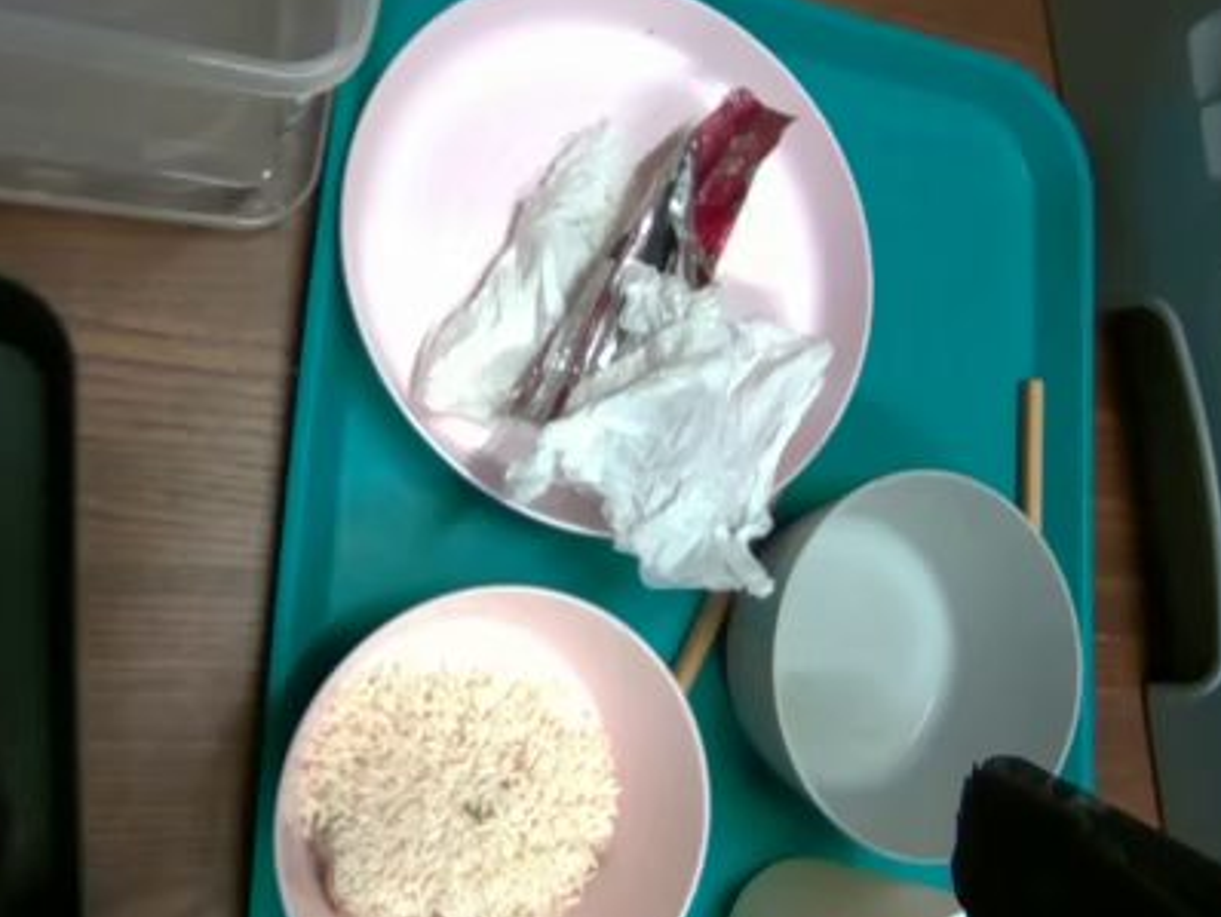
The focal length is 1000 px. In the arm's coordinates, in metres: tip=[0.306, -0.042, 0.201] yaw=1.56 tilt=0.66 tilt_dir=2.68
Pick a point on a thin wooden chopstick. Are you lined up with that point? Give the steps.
Thin wooden chopstick: pixel (1029, 391)
Where the gripper would land, going straight down: (251, 644)
Gap right in the image ≈ 0.293 m
Gap up in the image ≈ 0.093 m
Image right, in the arm's axes = (cos(yaw), sin(yaw)) = (cos(1.56), sin(1.56)) = (0.011, 1.000)
Image up, in the arm's axes = (-sin(yaw), cos(yaw)) = (-1.000, 0.011)
Move = gap right * image right + gap up * image up = 0.293 * (0.011, 1.000) + 0.093 * (-1.000, 0.011) = (-0.090, 0.294) m
Goal = tip + move = (0.306, -0.042) + (-0.090, 0.294) = (0.216, 0.252) m
Length of the move = sqrt((-0.090)^2 + 0.294^2) = 0.307 m
Lined up (within 0.02 m)? 0.307 >= 0.02, so no
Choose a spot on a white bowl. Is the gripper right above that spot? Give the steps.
White bowl: pixel (906, 648)
Where the gripper would land, going straight down: (251, 644)
Gap right in the image ≈ 0.227 m
Gap up in the image ≈ -0.005 m
Image right, in the arm's axes = (cos(yaw), sin(yaw)) = (cos(1.56), sin(1.56)) = (0.011, 1.000)
Image up, in the arm's axes = (-sin(yaw), cos(yaw)) = (-1.000, 0.011)
Move = gap right * image right + gap up * image up = 0.227 * (0.011, 1.000) + (-0.005) * (-1.000, 0.011) = (0.007, 0.227) m
Goal = tip + move = (0.306, -0.042) + (0.007, 0.227) = (0.313, 0.185) m
Length of the move = sqrt(0.007^2 + 0.227^2) = 0.227 m
Lined up (within 0.02 m)? 0.227 >= 0.02, so no
